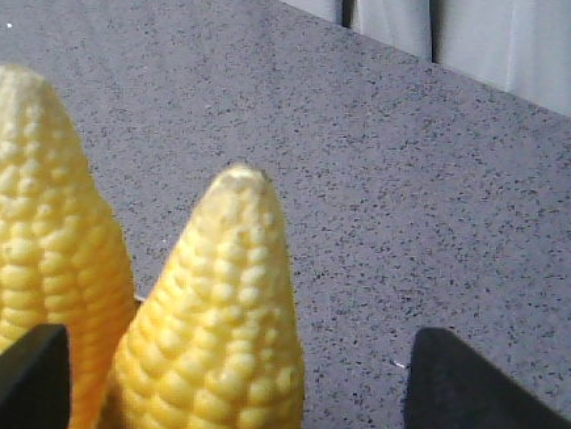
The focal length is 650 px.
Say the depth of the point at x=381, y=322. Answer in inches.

12.9

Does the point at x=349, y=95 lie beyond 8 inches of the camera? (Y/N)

Y

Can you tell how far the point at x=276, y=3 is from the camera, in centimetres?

57.3

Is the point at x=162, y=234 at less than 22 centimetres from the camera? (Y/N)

N

